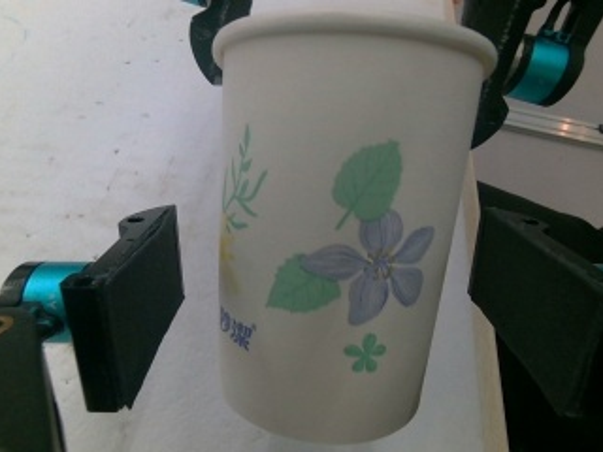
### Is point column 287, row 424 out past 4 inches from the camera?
Nope

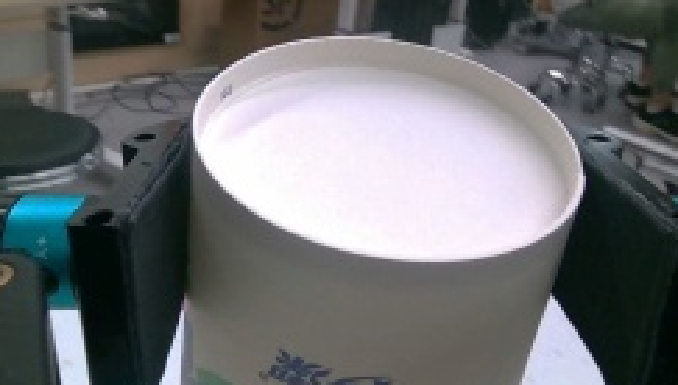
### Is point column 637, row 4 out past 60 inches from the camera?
Yep

